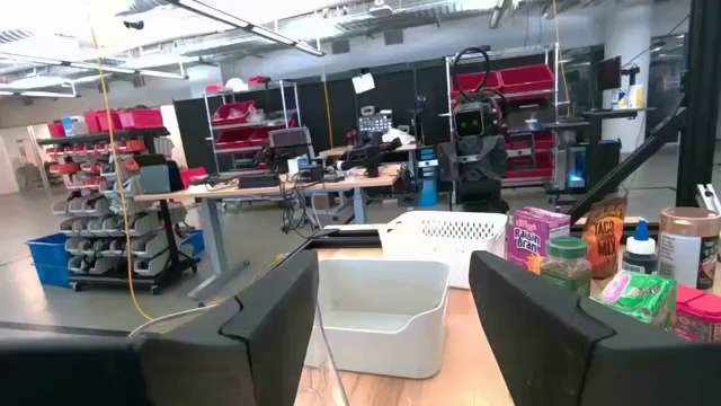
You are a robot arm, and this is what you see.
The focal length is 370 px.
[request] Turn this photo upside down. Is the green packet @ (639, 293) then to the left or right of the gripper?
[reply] left
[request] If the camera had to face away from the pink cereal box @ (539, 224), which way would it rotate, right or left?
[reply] left
